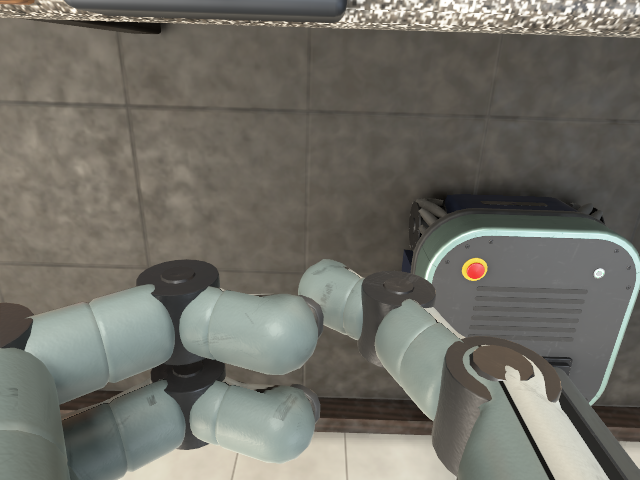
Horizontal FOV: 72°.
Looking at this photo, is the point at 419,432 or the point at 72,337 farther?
the point at 419,432

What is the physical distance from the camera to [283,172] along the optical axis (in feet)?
3.358

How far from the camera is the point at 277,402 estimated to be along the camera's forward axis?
0.294 feet

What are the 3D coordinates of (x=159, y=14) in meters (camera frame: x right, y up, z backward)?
(-0.078, 0.110, -0.214)

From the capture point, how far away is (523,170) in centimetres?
101.5

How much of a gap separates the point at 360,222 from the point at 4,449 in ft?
3.380

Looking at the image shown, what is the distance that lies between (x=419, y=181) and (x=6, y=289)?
3.591ft

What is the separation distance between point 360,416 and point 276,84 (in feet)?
2.912

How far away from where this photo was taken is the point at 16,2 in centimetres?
23.1

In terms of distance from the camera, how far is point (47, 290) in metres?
1.150

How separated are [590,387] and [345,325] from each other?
1047mm

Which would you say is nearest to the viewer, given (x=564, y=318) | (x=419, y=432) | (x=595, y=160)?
(x=564, y=318)

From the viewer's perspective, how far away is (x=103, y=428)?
0.272 ft

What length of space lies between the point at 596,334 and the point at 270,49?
890 mm

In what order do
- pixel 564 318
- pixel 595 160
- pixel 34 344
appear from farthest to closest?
pixel 595 160
pixel 564 318
pixel 34 344

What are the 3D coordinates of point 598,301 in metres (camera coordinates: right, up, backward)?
(0.545, -0.120, -0.859)

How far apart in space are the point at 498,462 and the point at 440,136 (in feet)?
3.258

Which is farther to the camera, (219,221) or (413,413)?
(413,413)

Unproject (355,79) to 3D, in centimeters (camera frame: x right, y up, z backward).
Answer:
(7.6, 34.5, -94.4)

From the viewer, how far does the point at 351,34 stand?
911mm

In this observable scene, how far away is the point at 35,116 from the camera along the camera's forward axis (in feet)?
3.220

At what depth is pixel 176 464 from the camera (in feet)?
3.640

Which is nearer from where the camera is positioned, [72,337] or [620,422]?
[72,337]
